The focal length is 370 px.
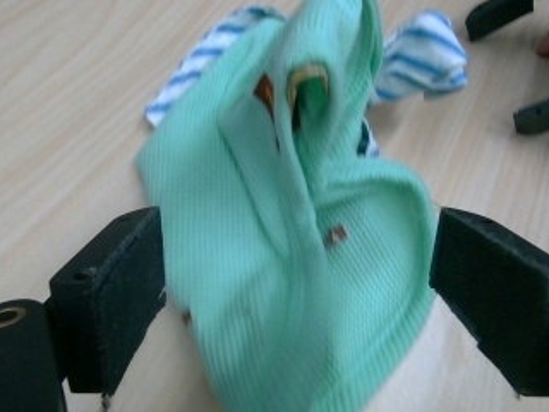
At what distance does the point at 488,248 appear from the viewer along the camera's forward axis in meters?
0.081

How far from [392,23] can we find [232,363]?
9.83 inches

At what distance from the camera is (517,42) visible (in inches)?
10.88

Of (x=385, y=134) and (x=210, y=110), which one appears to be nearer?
(x=210, y=110)

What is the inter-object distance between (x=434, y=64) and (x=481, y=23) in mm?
114

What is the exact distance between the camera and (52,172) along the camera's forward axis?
178mm

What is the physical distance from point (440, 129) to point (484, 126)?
0.103ft

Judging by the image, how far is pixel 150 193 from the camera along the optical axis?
0.177m

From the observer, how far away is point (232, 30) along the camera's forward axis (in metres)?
0.216

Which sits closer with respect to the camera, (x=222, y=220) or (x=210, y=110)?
(x=222, y=220)

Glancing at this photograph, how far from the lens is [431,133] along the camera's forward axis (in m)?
0.224

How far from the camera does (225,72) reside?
0.671 ft

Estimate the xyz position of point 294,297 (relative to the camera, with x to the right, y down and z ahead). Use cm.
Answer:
(0.8, 3.9, 15.9)

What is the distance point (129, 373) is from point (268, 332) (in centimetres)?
5.7

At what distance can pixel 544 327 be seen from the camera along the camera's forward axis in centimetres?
6.7

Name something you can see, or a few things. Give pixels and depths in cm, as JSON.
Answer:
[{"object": "striped cloth", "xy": [417, 55], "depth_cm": 18.3}, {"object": "green cloth", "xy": [289, 258], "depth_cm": 16.5}]

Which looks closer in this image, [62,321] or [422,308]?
[62,321]

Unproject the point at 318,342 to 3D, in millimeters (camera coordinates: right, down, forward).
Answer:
(17, 54, 148)
